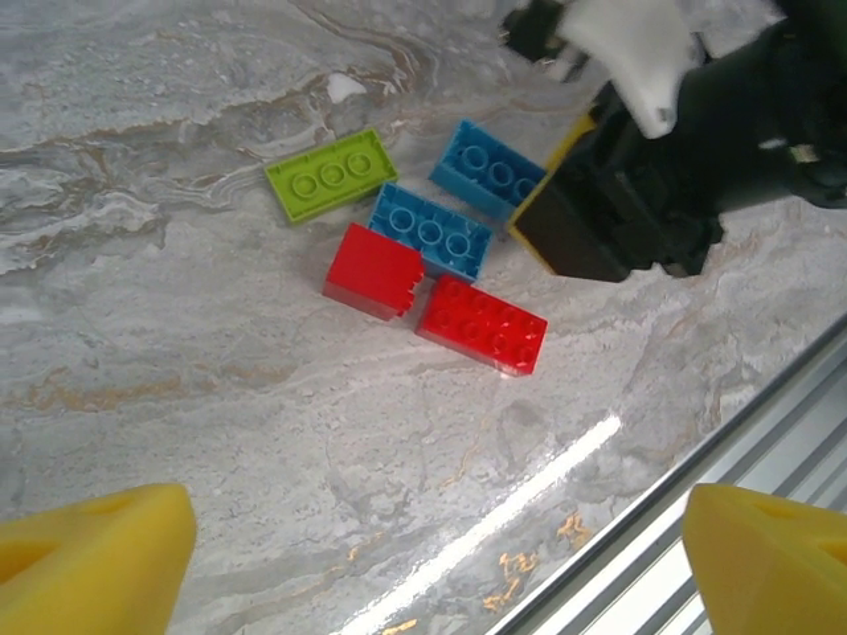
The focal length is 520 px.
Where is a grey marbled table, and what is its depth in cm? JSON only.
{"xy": [200, 398], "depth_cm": 24.8}
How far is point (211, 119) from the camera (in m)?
0.274
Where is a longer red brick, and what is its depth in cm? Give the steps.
Pixel: (483, 324)
Endpoints: (427, 302), (539, 351)
Size in the image = √((539 - 427)² + (351 - 302)²) = 122 px
Real size ≈ 6.6 cm
Depth = focal length × real size / size in the image = 520 × 6.6 / 122 = 28.1 cm
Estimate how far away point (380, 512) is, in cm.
25.9
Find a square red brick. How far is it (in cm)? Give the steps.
Pixel: (373, 271)
Endpoints: (335, 257), (414, 290)
Size in the image = √((414 - 335)² + (290 - 257)²) = 86 px
Real size ≈ 4.1 cm
Depth = focal length × real size / size in the image = 520 × 4.1 / 86 = 24.8 cm
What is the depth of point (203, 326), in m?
0.254
